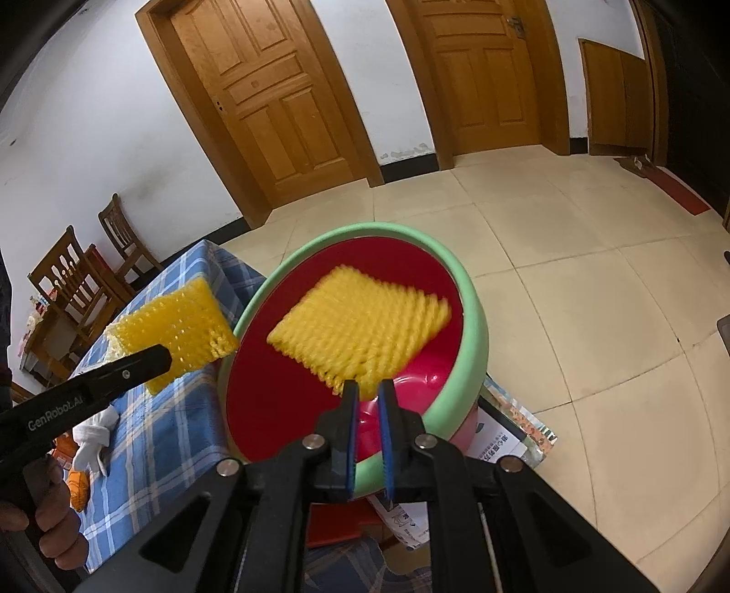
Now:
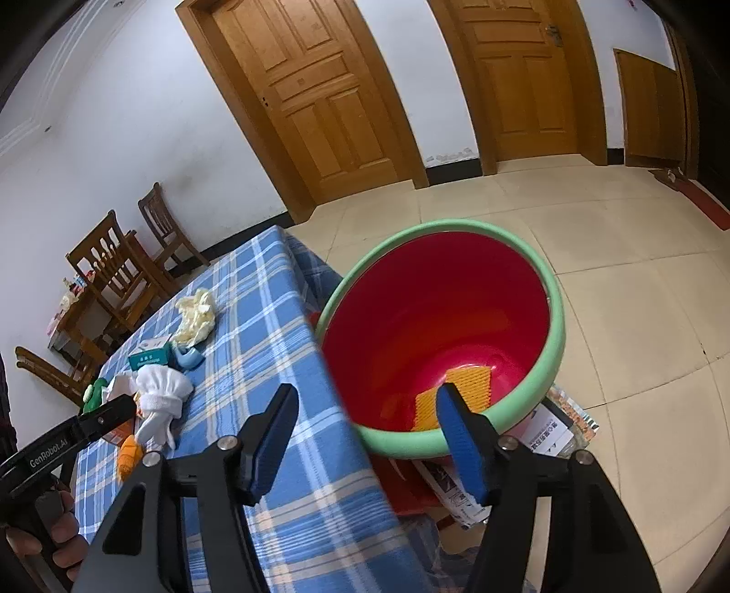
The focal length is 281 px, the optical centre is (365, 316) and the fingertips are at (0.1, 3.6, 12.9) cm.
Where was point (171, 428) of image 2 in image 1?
[101, 456]
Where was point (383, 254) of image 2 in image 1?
[293, 265]
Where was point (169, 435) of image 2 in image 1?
[100, 463]
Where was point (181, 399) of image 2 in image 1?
[107, 428]
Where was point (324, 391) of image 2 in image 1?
[206, 428]
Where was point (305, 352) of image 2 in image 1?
[196, 384]
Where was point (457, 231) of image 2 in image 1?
[370, 236]
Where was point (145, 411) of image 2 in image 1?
[77, 441]
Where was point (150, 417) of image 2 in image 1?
[81, 446]
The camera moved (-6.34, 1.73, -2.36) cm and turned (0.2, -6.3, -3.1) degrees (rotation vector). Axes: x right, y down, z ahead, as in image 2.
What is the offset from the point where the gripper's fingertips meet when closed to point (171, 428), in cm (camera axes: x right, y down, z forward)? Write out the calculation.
Match in image 1: (101, 456)
Lens distortion: too large to triangulate
Depth by eye ≈ 22.1 cm
Right of the camera ≈ -20.0 cm
Down from the camera ≈ 11.5 cm
From the fingertips = (right, down, depth) - fingertips = (-20.0, 11.5, 22.1) - (0.1, 3.6, 12.9) = (-20.1, 7.9, 9.2) cm
Would closing now pinch that exact spot? no
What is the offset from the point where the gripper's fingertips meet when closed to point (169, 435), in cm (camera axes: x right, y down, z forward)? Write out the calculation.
Match in image 1: (100, 463)
Lens distortion: too large to triangulate
Depth by eye ≈ 19.9 cm
Right of the camera ≈ -18.4 cm
Down from the camera ≈ 11.2 cm
From the fingertips = (right, down, depth) - fingertips = (-18.4, 11.2, 19.9) - (0.1, 3.6, 12.9) = (-18.5, 7.6, 7.0) cm
Would closing now pinch that exact spot? no
